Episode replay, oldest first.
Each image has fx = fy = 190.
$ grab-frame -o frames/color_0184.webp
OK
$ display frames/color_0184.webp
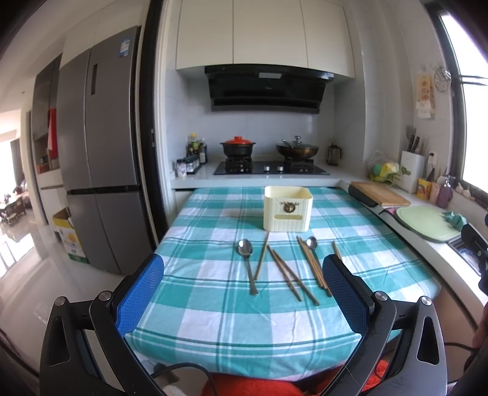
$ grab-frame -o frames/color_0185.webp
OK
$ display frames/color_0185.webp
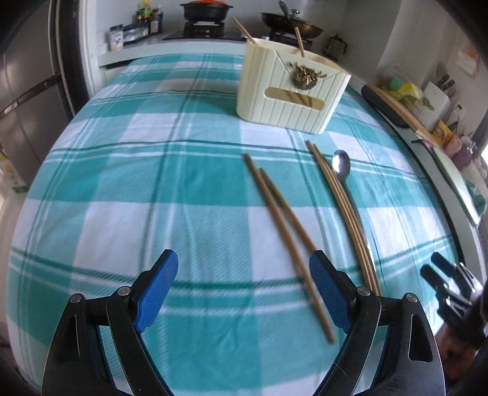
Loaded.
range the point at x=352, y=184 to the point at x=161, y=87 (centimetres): 41.4
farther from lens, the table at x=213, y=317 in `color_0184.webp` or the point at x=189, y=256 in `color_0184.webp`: point at x=189, y=256 in `color_0184.webp`
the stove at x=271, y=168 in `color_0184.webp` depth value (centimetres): 127.3
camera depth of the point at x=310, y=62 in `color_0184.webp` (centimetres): 95.5
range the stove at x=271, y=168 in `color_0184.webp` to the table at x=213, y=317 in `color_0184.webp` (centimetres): 108.5
